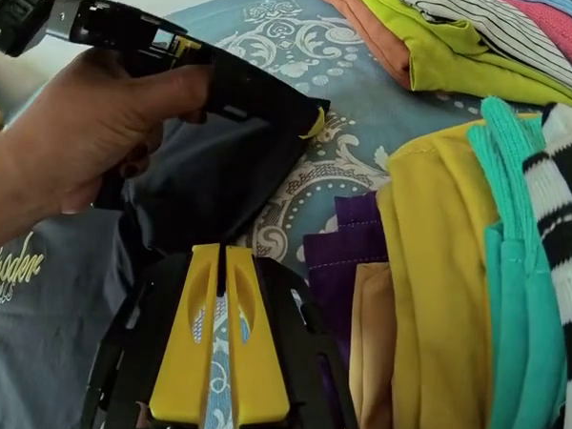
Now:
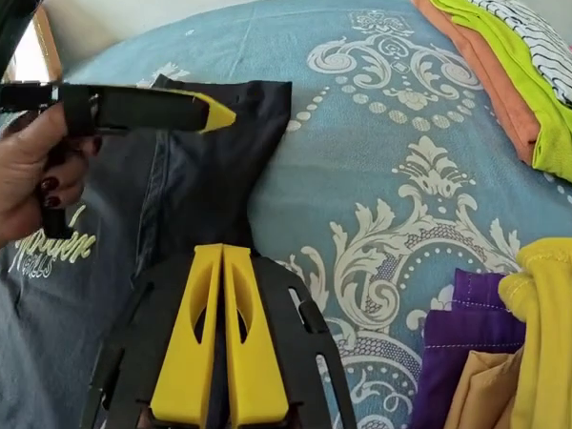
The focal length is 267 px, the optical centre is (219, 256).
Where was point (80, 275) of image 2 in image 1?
[35, 291]
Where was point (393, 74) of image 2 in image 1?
[278, 52]
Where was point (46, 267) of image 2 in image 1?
[8, 292]
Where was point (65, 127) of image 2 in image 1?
moved
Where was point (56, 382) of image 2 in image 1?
[28, 386]
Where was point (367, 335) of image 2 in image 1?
hidden
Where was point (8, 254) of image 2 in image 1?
out of view
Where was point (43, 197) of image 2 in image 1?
moved
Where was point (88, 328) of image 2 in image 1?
[45, 331]
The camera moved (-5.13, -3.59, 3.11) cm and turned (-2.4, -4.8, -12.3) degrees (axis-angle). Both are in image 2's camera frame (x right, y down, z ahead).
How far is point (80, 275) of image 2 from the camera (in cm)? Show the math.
Match in image 1: (35, 291)
Lens distortion: too large to triangulate
Depth ≈ 25.6 cm
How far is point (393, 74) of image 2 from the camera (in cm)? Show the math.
Match in image 1: (278, 52)
Lens distortion: too large to triangulate
Depth ≈ 23.1 cm
